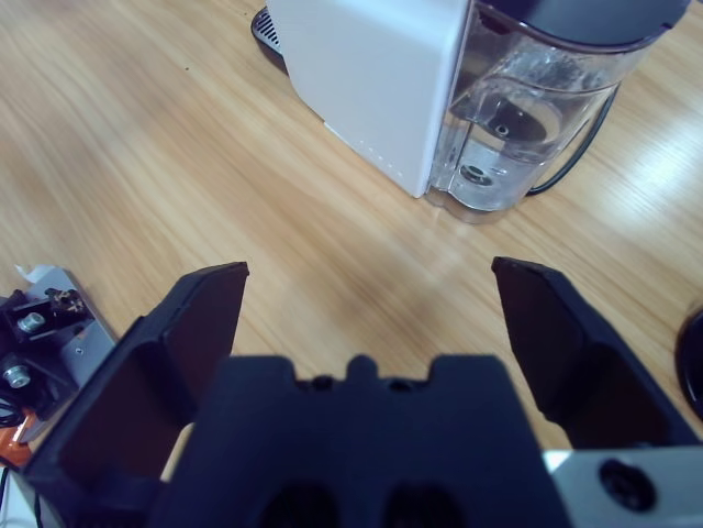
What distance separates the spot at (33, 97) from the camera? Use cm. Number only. 36.0
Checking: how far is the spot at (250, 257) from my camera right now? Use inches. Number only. 11.3
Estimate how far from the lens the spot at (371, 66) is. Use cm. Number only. 20.2
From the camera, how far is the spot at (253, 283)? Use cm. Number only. 28.2
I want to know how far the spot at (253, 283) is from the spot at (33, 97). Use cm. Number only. 36.7
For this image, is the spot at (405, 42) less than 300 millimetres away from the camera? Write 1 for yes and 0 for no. 1
